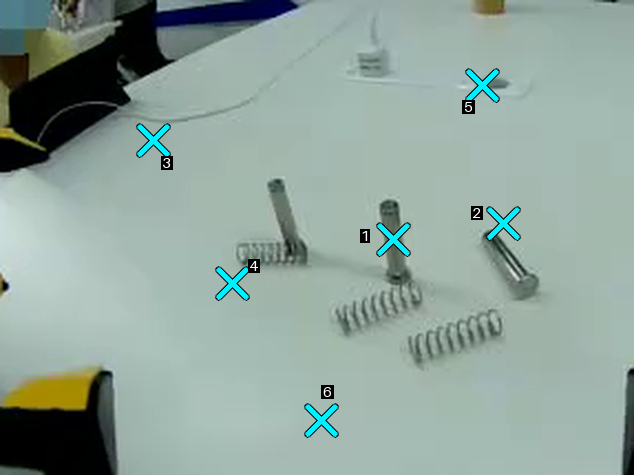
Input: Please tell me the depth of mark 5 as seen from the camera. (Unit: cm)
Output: 52.0 centimeters
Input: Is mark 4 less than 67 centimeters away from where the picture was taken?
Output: yes
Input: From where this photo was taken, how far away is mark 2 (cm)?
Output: 32.0 centimeters
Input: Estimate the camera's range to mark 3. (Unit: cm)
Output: 58.0 centimeters
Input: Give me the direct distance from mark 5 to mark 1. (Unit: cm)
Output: 34.2 centimeters
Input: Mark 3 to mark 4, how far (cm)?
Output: 33.5 centimeters
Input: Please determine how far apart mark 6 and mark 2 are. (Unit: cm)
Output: 19.1 centimeters
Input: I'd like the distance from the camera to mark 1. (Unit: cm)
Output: 28.0 centimeters
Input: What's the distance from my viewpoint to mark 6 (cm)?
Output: 23.1 centimeters
